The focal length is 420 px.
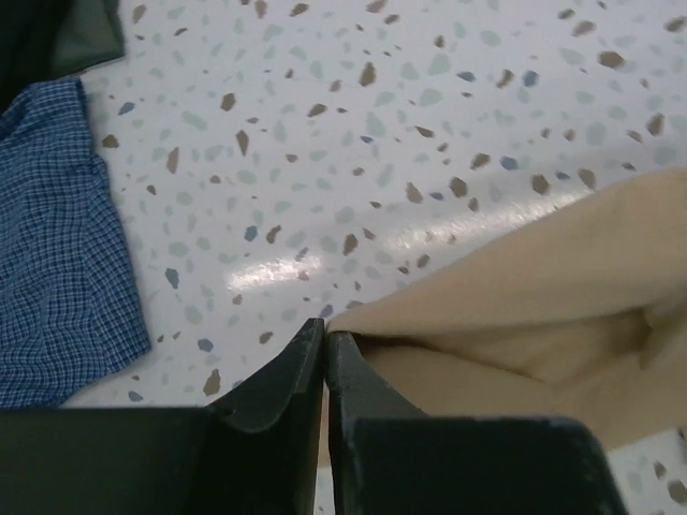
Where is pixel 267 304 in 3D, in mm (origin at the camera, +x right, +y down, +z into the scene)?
(-77, 40, 390)

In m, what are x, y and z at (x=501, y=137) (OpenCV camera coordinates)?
(0.137, -0.111, 0.376)

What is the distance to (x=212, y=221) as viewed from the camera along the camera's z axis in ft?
1.327

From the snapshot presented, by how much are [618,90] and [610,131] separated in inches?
1.50

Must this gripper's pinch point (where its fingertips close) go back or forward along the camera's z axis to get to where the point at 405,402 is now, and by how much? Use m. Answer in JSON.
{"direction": "back", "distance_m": 0.071}

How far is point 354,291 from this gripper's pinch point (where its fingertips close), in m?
0.233

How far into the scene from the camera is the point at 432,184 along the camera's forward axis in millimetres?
380

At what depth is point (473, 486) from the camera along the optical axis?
0.099 feet

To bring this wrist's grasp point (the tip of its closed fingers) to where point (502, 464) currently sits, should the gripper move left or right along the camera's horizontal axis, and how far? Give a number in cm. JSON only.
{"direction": "right", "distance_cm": 2.0}

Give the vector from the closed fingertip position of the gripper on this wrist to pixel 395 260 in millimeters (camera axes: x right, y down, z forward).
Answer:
(49, -25, 230)

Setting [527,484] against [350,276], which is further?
[350,276]

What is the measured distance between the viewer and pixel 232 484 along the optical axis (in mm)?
39

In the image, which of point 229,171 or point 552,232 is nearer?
point 552,232

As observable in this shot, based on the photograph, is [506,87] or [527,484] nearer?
[527,484]

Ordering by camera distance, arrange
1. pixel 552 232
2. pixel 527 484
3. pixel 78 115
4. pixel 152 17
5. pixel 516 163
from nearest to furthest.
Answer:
pixel 527 484 < pixel 552 232 < pixel 516 163 < pixel 78 115 < pixel 152 17

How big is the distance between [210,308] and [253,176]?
13.3 centimetres

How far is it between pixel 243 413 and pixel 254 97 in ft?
1.294

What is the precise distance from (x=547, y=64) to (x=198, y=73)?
0.337m

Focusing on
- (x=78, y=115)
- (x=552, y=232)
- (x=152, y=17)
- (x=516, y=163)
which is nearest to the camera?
(x=552, y=232)

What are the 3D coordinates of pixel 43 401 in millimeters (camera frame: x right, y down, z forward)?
(-277, 127, 373)

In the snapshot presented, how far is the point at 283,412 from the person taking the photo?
0.235ft

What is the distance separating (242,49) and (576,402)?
437 mm

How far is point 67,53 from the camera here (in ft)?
1.379

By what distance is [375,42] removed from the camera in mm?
399

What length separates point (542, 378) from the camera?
11.75 inches

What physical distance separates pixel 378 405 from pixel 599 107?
0.397 m

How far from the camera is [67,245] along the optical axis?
0.390m
